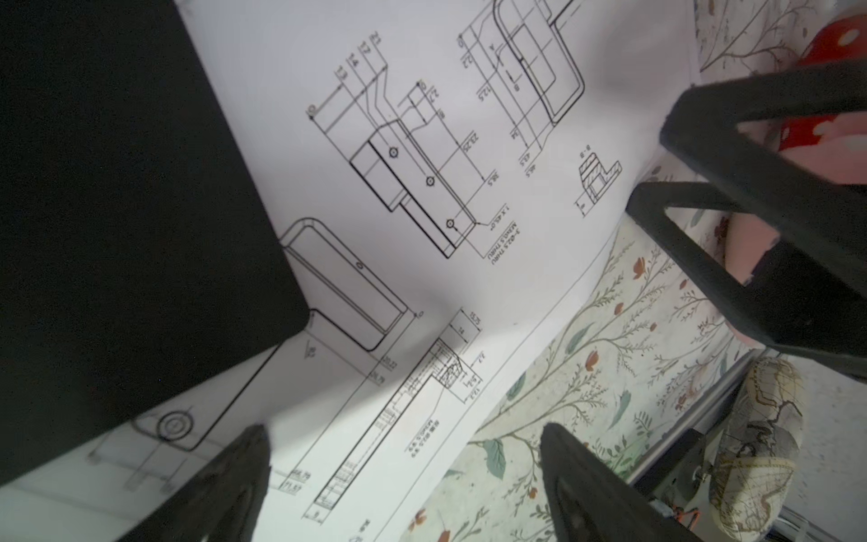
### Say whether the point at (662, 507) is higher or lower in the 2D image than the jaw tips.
lower

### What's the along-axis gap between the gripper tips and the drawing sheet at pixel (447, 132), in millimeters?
47 mm

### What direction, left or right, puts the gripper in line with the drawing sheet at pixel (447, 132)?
right

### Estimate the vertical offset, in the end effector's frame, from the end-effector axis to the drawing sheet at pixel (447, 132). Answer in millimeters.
80 mm up

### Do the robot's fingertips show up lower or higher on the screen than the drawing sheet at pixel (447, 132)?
lower

